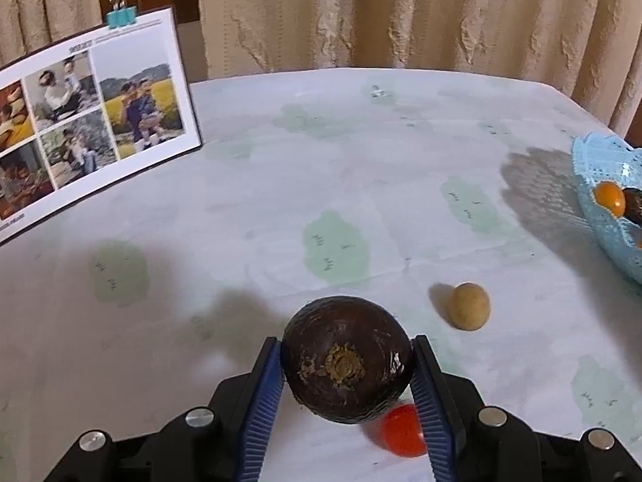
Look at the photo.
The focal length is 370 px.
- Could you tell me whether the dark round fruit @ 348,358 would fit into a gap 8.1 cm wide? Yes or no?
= Yes
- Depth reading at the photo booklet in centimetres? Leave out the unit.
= 24.9
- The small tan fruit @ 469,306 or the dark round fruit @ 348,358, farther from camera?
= small tan fruit
